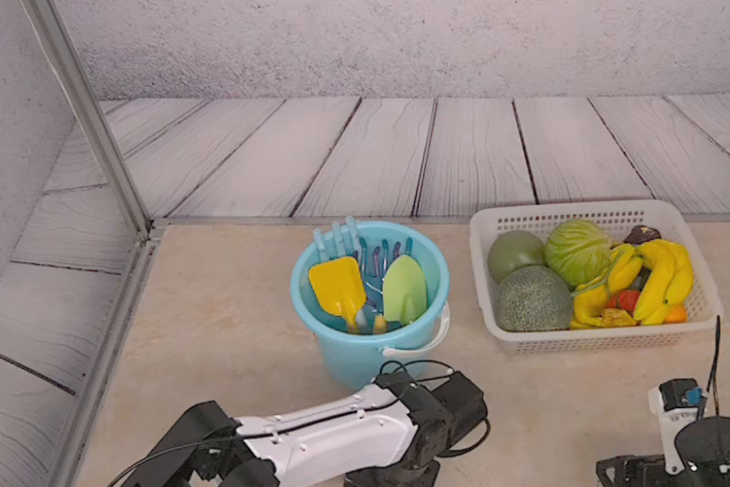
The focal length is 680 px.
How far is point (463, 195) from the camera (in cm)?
123.7
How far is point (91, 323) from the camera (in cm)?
110.3
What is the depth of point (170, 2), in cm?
96.1
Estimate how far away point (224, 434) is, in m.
0.496
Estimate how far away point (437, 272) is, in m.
0.933
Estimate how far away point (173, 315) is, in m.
1.113
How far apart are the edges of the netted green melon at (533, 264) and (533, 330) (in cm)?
9.7
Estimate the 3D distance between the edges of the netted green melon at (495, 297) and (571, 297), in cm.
11.0
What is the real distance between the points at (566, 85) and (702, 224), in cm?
40.2
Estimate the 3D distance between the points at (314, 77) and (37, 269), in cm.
49.0
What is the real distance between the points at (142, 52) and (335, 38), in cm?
29.2
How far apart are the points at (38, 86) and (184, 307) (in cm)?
39.3
